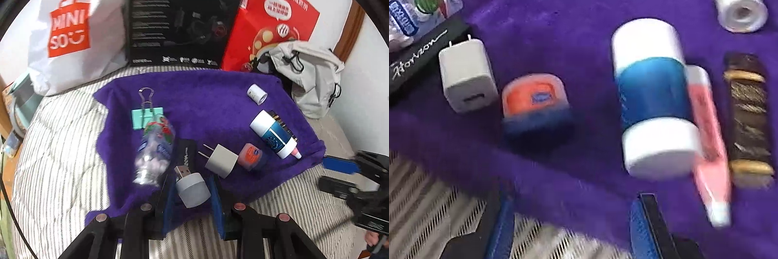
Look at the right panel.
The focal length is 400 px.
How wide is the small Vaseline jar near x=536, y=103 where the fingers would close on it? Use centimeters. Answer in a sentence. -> The estimated width of the small Vaseline jar near x=536, y=103 is 3.3 centimeters.
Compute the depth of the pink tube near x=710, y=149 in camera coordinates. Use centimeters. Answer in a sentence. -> The pink tube near x=710, y=149 has a depth from the camera of 18.3 centimeters.
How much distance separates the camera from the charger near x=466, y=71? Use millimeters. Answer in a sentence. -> Along the camera's viewing axis, the charger near x=466, y=71 is 203 millimeters out.
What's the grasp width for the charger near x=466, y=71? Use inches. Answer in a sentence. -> Edge to edge, the charger near x=466, y=71 spans 1.1 inches.
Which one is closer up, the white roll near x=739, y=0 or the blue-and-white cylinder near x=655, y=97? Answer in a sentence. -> Checking the white roll near x=739, y=0 against the blue-and-white cylinder near x=655, y=97, the one with less depth is the blue-and-white cylinder.
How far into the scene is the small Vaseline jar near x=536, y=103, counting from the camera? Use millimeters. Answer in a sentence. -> The distance from the camera to the small Vaseline jar near x=536, y=103 is 195 millimeters.
